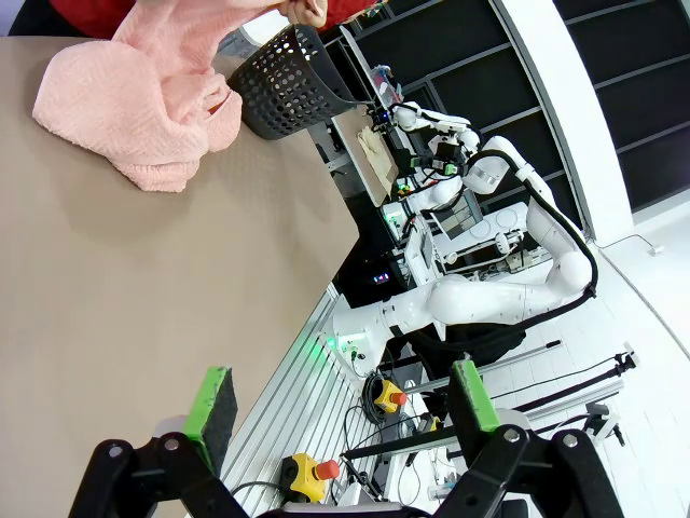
Please tell me the depth of pixel x=100, y=342 as seen from the camera. Roughly is fine.

~1 foot.

How far is pixel x=634, y=235 from where the picture was taken? Roughly is fine.

~12 feet.

Estimate the real-world distance between pixel x=660, y=213 and pixel x=100, y=342. Roughly is fine.

~18 feet.

